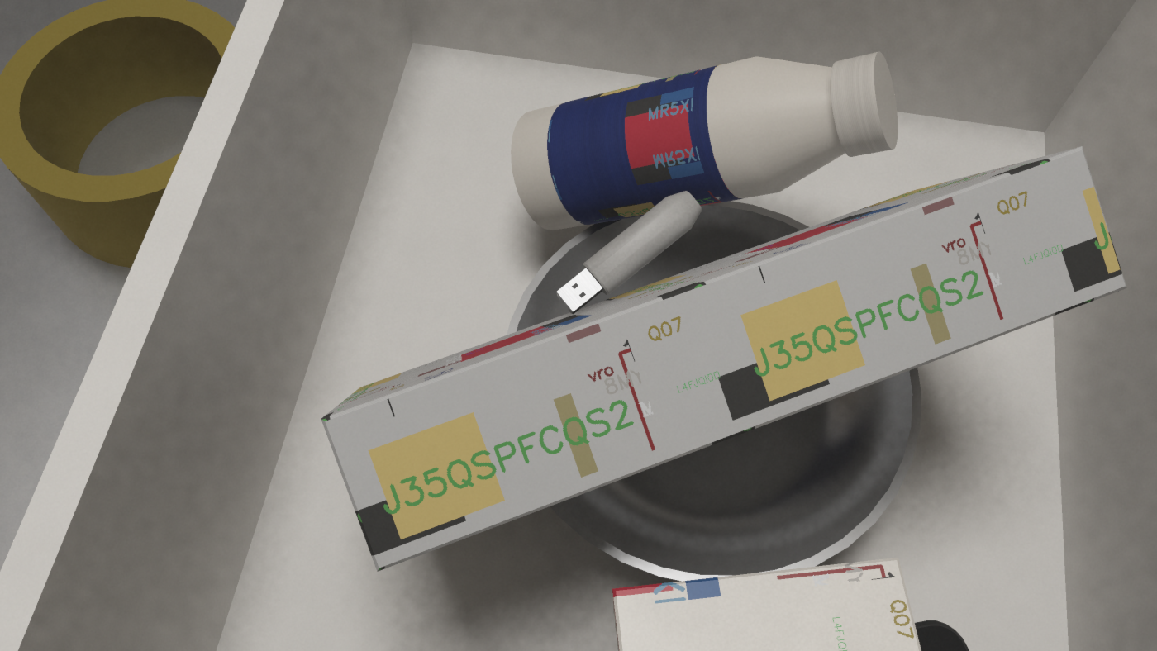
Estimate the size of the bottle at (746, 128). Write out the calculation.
True size ≈ 12.8 cm
Edge pixels: (515, 182), (894, 94)
Size in pixels = √((894 − 515)² + (182 − 94)²) = 389 px
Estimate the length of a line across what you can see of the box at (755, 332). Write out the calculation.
True size ≈ 19.6 cm
Edge pixels: (346, 487), (1099, 203)
Size in pixels = √((1099 − 346)² + (487 − 203)²) = 805 px
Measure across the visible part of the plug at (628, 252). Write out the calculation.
True size ≈ 5.1 cm
Edge pixels: (564, 304), (694, 200)
Size in pixels = √((694 − 564)² + (304 − 200)²) = 166 px
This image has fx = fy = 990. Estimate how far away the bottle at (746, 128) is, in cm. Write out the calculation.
Depth = focal length × true size ÷ size in pixels = 990 × 12.8 ÷ 389 = 32.6 cm
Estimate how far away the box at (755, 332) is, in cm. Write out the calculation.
Depth = focal length × true size ÷ size in pixels = 990 × 19.6 ÷ 805 = 24.1 cm
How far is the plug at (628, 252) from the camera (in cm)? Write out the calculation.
Depth = focal length × true size ÷ size in pixels = 990 × 5.1 ÷ 166 = 30.4 cm
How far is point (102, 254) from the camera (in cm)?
38.8
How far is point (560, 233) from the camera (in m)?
0.399
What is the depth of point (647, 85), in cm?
33.1
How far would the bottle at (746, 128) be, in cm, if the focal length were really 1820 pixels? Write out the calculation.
Depth = focal length × true size ÷ size in pixels = 1820 × 12.8 ÷ 389 = 59.9 cm
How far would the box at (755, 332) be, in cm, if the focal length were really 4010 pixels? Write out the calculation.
Depth = focal length × true size ÷ size in pixels = 4010 × 19.6 ÷ 805 = 97.6 cm
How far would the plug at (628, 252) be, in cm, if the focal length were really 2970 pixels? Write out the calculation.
Depth = focal length × true size ÷ size in pixels = 2970 × 5.1 ÷ 166 = 91.2 cm
